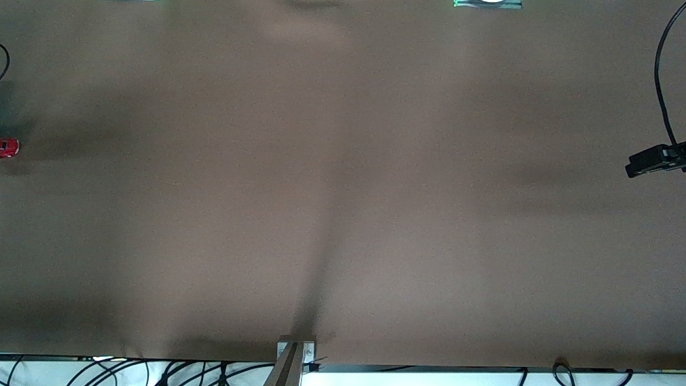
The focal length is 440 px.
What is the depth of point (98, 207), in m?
1.062
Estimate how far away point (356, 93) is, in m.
1.159
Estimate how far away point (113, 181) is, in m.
1.085
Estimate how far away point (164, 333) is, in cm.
97.2
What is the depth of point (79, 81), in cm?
117.0
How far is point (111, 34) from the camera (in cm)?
121.4
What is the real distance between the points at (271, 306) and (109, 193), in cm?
47.7
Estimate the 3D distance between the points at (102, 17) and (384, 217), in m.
0.940
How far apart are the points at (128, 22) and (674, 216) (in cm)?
147.7
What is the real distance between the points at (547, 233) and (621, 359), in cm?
29.5
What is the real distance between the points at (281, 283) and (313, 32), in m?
0.663
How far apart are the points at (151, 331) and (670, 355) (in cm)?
113.4
